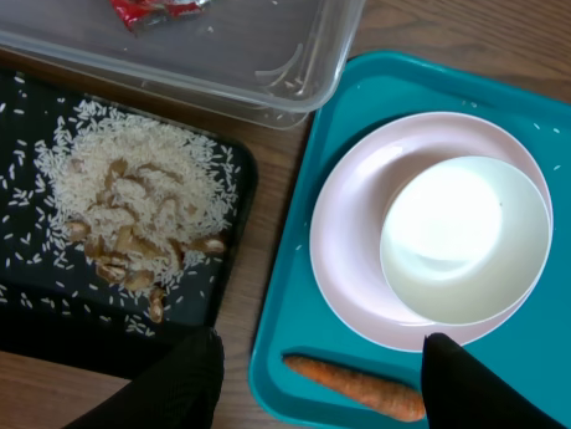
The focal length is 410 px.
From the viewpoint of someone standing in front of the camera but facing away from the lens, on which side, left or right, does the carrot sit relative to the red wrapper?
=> right
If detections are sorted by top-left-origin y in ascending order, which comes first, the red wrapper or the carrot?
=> the red wrapper
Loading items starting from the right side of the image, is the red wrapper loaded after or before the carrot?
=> after
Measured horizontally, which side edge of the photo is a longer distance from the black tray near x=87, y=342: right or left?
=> right
